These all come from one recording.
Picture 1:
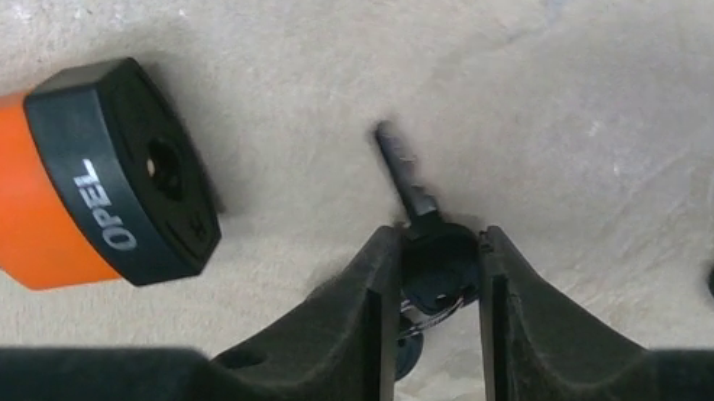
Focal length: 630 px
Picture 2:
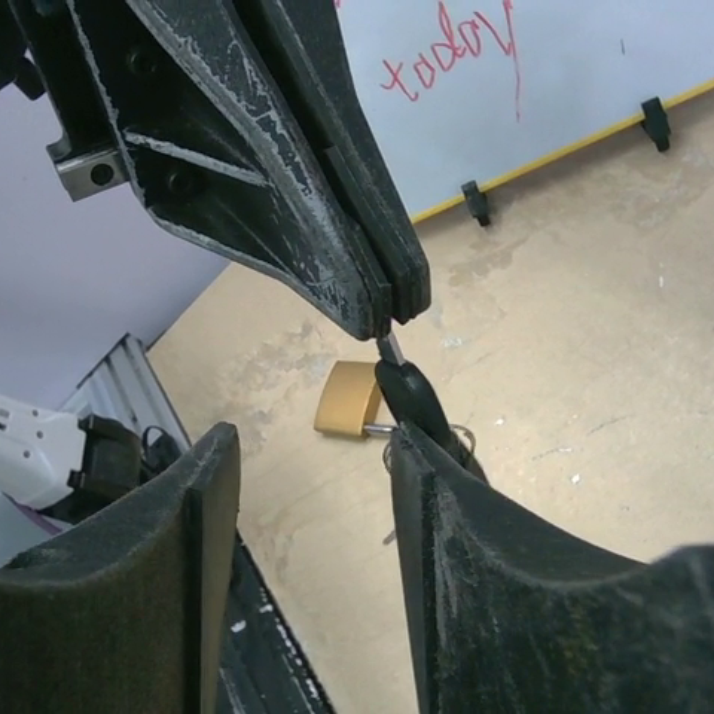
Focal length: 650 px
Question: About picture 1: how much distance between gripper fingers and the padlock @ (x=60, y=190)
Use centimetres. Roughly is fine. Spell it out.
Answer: eight centimetres

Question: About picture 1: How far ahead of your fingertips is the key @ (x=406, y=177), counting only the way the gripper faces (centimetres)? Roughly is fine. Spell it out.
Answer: one centimetre

